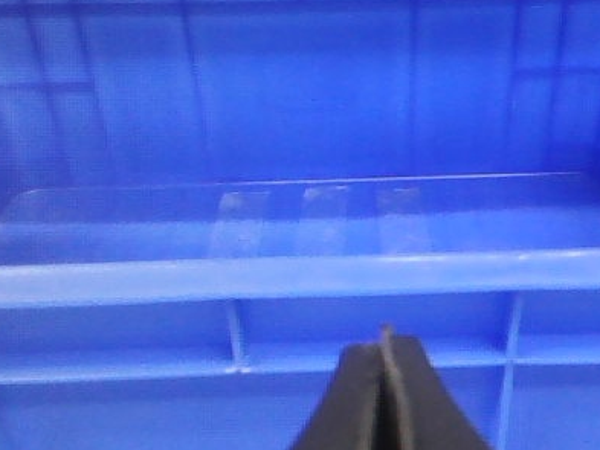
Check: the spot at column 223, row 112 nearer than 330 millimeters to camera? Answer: nope
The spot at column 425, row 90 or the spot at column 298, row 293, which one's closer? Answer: the spot at column 298, row 293
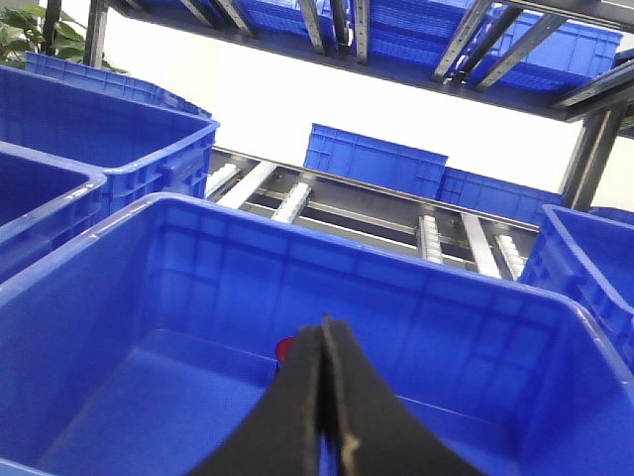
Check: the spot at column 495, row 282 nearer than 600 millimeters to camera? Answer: yep
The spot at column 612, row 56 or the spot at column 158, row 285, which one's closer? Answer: the spot at column 158, row 285
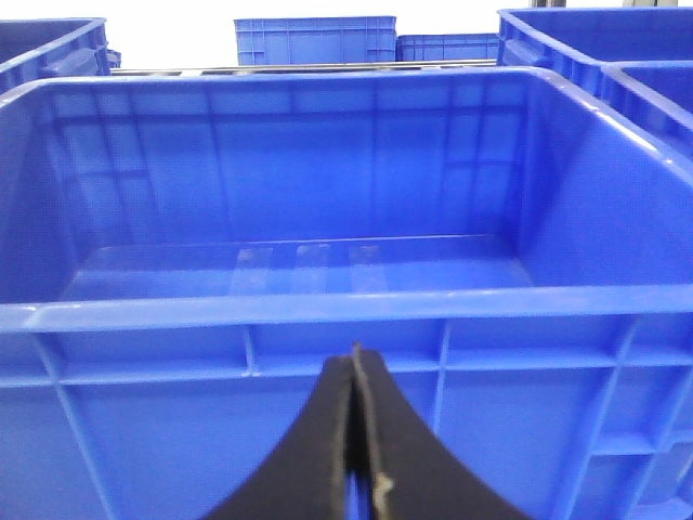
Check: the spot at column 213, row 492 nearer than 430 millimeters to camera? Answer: yep
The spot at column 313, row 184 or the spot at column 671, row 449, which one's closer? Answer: the spot at column 671, row 449
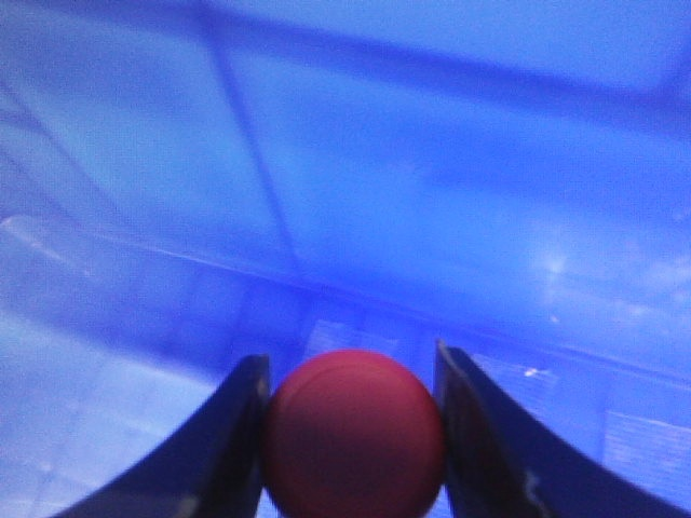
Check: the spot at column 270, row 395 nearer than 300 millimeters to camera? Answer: yep
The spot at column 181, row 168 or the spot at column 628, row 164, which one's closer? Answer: the spot at column 628, row 164
